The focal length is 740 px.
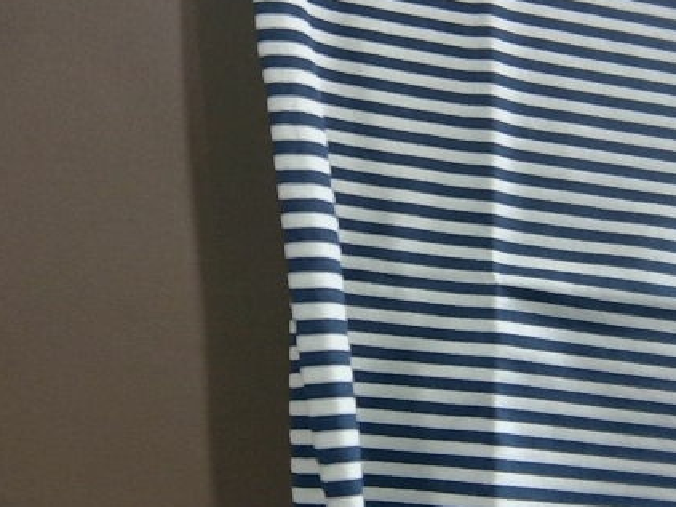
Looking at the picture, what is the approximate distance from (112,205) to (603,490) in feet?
0.493

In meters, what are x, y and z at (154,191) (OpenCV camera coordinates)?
(-0.047, -0.016, 0.186)

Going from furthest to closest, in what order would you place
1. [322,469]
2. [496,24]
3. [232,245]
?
[496,24] > [232,245] > [322,469]

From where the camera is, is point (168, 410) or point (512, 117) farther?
point (512, 117)

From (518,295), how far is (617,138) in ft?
0.182

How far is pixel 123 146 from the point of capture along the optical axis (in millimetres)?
186

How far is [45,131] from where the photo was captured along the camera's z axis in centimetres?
18.2

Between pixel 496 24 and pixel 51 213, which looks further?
pixel 496 24

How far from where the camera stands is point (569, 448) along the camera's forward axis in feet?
0.671

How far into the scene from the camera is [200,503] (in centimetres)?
18.3

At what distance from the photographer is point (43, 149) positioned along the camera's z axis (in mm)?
182

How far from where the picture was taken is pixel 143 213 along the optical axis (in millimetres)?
185

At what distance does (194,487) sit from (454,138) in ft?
0.373

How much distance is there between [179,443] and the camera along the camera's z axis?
7.20 inches

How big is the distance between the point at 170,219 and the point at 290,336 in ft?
0.140

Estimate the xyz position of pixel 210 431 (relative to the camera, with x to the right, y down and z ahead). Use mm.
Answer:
(-32, 44, 185)

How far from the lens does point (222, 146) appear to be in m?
0.191

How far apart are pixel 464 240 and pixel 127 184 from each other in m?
0.090

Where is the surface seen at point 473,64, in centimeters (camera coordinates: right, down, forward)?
(3.8, -5.2, 20.7)

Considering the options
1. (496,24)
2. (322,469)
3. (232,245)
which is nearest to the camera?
(322,469)

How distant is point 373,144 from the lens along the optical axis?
20.0cm

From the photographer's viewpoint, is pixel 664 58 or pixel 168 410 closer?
pixel 168 410

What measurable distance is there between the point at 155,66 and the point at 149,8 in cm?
1.5
